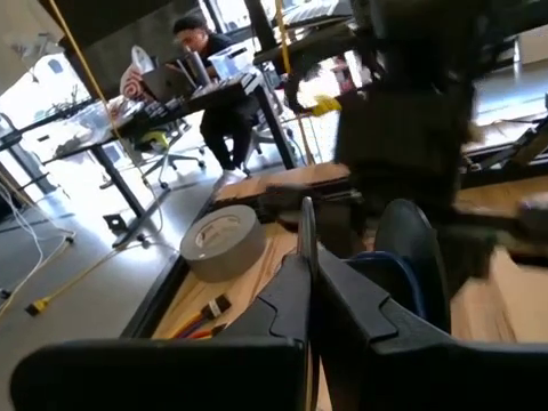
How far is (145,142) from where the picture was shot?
352.5 cm

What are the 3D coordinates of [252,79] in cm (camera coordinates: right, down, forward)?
(-11.7, -69.5, 204.1)

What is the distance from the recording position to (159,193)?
345.7 cm

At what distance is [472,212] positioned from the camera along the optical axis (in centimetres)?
20.0

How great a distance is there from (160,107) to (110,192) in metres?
2.15

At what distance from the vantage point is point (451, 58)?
19.7 cm

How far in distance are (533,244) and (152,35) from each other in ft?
12.24

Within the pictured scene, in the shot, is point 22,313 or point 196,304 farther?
point 22,313

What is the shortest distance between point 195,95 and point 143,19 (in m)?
1.75

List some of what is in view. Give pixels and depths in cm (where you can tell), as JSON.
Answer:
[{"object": "blue strand", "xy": [413, 284]}, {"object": "table", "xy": [200, 101], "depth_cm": 206.1}]

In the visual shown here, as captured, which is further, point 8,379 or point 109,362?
point 8,379

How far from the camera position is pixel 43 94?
3523mm

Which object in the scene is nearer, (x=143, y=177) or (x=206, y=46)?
(x=206, y=46)

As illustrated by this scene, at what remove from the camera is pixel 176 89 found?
7.661 feet

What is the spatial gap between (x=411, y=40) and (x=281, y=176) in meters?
0.58

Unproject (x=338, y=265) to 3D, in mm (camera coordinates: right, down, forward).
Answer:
(16, 15, 93)

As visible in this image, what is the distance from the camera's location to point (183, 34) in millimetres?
2572

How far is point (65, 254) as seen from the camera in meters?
3.10
